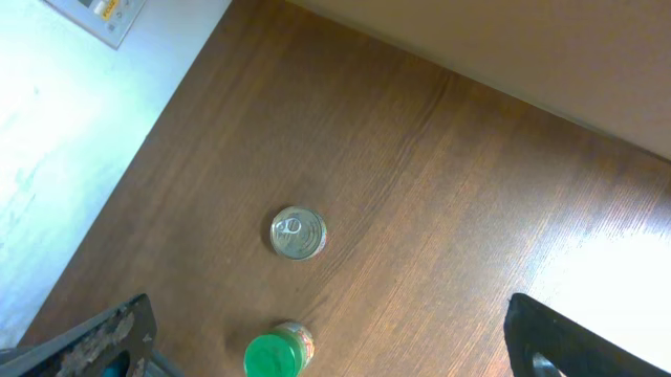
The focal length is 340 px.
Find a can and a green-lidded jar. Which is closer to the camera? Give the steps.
Can: at (299, 226), depth ~ 47.5 cm
Green-lidded jar: at (280, 351), depth ~ 39.8 cm
Compare the depths: 39.8 < 47.5
Closer to the camera: green-lidded jar
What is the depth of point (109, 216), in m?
0.588
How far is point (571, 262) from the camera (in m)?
0.424
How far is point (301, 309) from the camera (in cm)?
48.6
